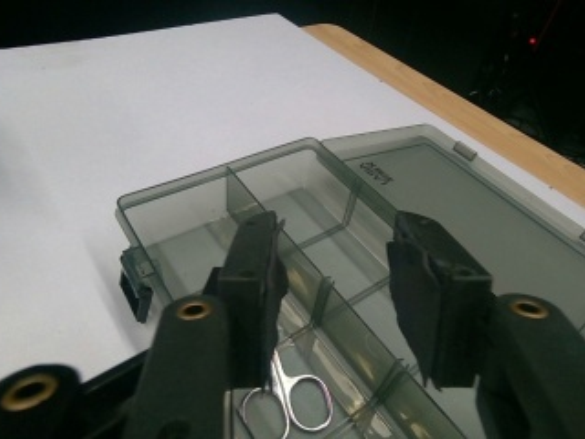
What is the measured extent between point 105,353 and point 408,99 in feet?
1.169

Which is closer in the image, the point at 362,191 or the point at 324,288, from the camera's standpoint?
the point at 324,288

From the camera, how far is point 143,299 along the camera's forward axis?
0.190 metres

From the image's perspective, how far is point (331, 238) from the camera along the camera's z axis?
0.842 ft

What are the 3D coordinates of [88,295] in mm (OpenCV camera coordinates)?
(-108, 40, 212)

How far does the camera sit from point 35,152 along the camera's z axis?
28.6cm

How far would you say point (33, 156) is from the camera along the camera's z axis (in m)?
0.283

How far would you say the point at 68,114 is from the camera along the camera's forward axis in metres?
0.322

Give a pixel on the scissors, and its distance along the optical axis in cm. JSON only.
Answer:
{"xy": [295, 399], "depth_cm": 18.4}

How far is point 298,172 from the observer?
0.276m

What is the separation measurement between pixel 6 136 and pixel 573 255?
16.29 inches

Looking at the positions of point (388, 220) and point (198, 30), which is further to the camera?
point (198, 30)

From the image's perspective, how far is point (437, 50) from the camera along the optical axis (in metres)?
1.416

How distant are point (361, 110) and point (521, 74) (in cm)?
169.2

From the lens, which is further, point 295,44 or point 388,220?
point 295,44

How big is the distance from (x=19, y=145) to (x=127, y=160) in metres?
0.078

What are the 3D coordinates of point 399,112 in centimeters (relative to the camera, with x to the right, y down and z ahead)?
(10.5, -10.5, 38.6)

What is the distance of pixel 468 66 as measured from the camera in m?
1.406
